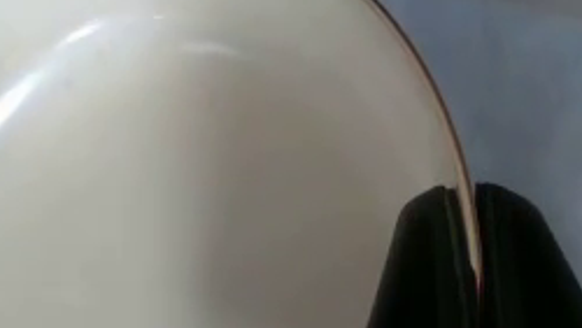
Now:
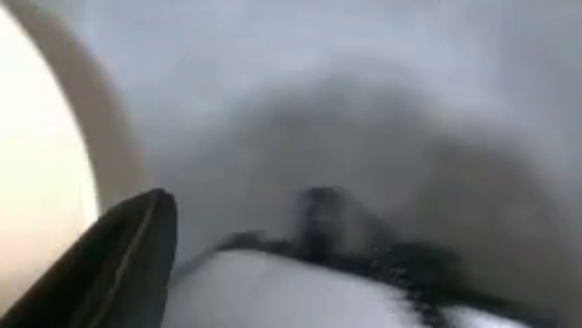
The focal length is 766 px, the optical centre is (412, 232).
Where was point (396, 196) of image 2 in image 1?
hidden
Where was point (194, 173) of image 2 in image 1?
hidden
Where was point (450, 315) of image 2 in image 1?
hidden
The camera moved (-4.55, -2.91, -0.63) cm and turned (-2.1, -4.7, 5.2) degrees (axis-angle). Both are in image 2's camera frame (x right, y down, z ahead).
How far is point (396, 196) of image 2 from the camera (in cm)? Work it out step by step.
In image 1: hidden, so can't triangulate
Estimated depth ≈ 75.0 cm
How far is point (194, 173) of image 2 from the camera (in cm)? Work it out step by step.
In image 1: hidden, so can't triangulate
Estimated depth ≈ 81.4 cm
